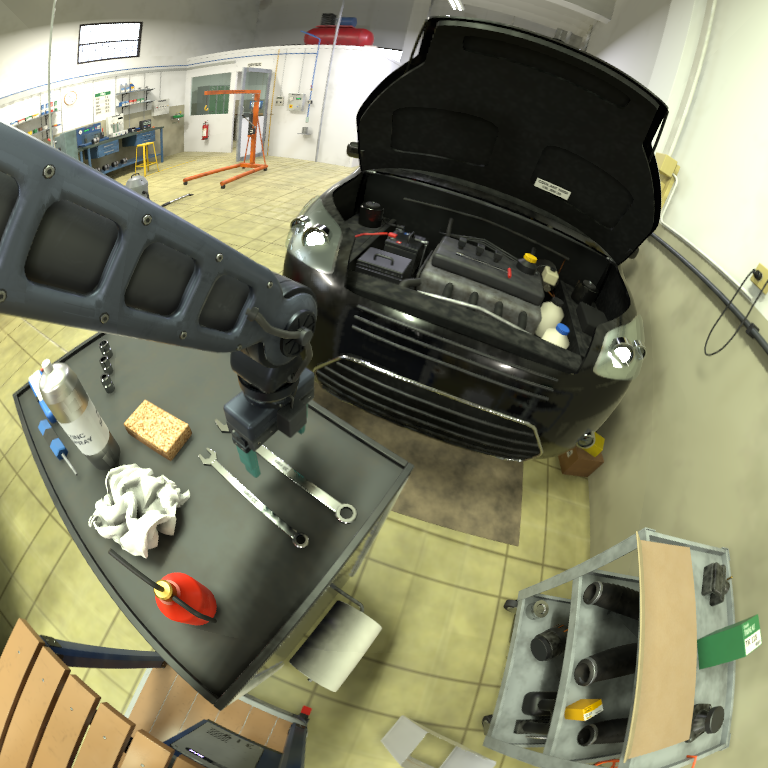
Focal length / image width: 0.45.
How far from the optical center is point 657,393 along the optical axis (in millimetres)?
1322

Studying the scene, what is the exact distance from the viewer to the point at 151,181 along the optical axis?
4314mm

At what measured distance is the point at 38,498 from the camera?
98.6 cm

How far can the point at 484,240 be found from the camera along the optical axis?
1.63m

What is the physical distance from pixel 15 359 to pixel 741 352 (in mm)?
4088

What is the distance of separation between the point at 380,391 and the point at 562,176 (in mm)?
1248

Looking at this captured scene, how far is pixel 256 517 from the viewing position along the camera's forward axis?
0.44 metres

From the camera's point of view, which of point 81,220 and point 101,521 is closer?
point 81,220

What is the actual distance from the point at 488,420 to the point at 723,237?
58.61 inches

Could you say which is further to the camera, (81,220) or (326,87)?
(326,87)

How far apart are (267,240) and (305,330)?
3.20 meters

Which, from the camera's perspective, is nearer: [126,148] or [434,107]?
[434,107]

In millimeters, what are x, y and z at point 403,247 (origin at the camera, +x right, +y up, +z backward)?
(98, 686, -1627)

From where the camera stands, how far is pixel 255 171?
4682mm

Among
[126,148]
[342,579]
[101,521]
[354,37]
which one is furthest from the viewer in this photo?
[126,148]

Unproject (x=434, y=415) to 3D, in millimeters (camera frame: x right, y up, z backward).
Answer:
(179, -111, -1199)

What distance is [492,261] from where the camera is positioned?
1.47 meters

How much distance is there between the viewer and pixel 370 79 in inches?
185.51

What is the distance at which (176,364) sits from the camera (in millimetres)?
594

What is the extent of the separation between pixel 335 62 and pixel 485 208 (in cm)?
605.7

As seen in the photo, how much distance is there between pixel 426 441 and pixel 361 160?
58.47 inches

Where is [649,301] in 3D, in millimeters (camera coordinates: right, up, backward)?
(1579, 491, -1569)

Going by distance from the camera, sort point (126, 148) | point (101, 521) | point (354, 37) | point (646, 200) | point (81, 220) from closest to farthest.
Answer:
point (81, 220) < point (101, 521) < point (646, 200) < point (354, 37) < point (126, 148)
